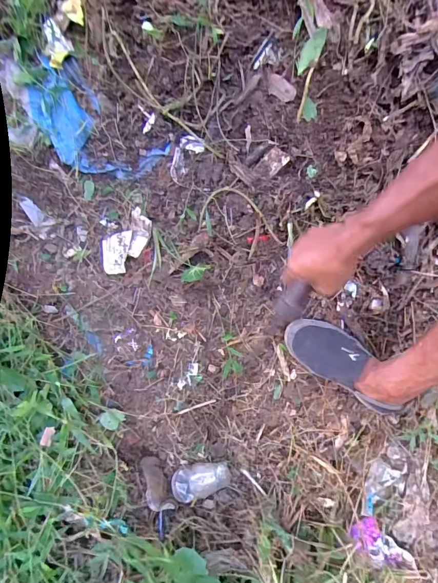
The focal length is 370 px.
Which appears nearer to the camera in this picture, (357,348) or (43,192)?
(357,348)

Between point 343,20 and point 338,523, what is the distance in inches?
40.24

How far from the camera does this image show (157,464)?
82.2 centimetres

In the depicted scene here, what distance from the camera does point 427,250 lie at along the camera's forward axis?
2.557 feet

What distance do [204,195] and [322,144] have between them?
0.918 ft

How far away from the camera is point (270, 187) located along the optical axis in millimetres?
806

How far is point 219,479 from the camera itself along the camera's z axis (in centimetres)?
81.7

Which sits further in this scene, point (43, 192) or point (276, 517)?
point (43, 192)

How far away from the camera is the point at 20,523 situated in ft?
2.260

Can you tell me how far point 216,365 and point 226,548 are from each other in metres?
0.356

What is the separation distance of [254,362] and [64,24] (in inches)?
33.10

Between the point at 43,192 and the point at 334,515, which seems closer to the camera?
the point at 334,515

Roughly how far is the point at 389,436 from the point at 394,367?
19.3 centimetres

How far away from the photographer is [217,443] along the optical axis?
0.844 m

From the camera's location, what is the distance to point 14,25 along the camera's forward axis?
2.633ft

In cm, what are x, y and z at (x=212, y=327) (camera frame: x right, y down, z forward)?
(-1.6, 8.1, 83.2)

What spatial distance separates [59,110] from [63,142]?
0.217 ft

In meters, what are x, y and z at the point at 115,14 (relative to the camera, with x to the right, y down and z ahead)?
(-0.220, -0.586, 0.784)

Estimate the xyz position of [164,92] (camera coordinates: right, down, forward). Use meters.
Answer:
(-0.120, -0.441, 0.824)

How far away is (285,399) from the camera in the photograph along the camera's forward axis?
80.5 centimetres

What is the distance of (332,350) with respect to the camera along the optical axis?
75.1 cm
